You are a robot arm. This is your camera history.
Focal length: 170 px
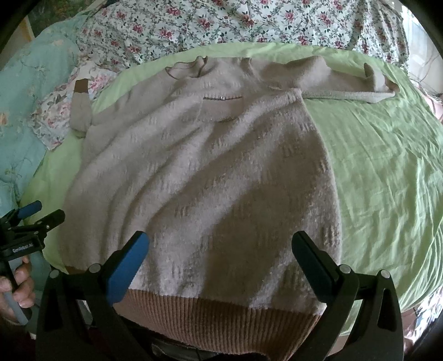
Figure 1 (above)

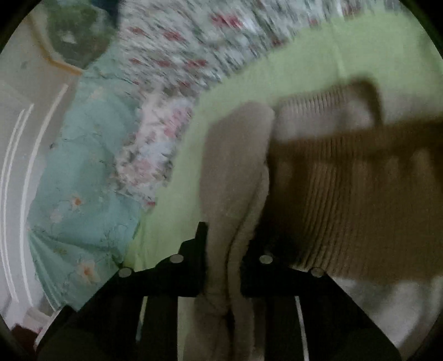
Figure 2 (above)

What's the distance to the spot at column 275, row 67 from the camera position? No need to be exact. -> ~20 cm
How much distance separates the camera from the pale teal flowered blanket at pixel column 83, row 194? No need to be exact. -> ~45 cm
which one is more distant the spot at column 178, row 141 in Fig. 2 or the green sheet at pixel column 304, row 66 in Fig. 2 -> the spot at column 178, row 141 in Fig. 2
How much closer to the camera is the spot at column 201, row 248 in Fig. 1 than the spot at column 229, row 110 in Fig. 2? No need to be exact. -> 11 cm
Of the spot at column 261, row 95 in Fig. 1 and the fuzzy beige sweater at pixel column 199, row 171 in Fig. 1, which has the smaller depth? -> the fuzzy beige sweater at pixel column 199, row 171 in Fig. 1
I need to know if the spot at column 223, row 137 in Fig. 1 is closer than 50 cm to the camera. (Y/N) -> Y
